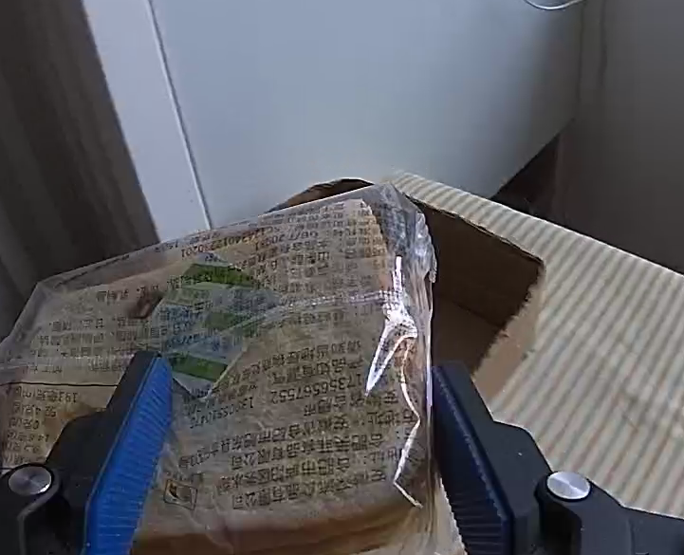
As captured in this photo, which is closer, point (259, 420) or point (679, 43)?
point (259, 420)

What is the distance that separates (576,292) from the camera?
0.372 meters

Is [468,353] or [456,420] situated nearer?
[456,420]

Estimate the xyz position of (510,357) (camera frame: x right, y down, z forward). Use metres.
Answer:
(0.089, 0.043, 0.299)

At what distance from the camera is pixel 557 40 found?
0.667 meters

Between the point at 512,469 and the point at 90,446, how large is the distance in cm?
6.6

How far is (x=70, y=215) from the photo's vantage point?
1.406 feet

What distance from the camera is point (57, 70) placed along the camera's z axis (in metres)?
0.318

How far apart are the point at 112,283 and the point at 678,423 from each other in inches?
11.78

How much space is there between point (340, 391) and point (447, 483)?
0.085ft

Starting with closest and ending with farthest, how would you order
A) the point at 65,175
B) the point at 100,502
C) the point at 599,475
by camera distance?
the point at 100,502, the point at 599,475, the point at 65,175

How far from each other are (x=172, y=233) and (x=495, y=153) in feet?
1.429

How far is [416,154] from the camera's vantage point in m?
0.531

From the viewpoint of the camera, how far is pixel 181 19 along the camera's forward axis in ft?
0.959

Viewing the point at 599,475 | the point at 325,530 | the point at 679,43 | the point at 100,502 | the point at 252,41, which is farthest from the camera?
the point at 679,43

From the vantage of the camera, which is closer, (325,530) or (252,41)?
(325,530)

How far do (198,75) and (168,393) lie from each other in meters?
0.253

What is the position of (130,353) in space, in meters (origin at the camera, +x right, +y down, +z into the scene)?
(-0.048, 0.018, 0.127)

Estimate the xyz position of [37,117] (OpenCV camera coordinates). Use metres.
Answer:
(-0.220, -0.113, 0.371)

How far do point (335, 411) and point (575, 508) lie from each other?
1.78 inches

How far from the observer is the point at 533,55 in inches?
24.86

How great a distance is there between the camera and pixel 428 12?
0.457 m

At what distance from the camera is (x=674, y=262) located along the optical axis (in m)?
0.797
